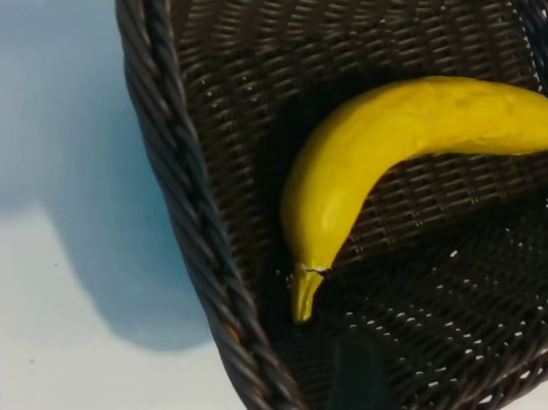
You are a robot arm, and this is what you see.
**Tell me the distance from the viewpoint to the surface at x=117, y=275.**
Approx. 190 millimeters

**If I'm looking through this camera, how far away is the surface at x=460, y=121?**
Approx. 210 millimeters

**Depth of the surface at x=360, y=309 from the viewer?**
Approx. 203 millimeters

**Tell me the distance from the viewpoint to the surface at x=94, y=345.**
Approx. 186 millimeters

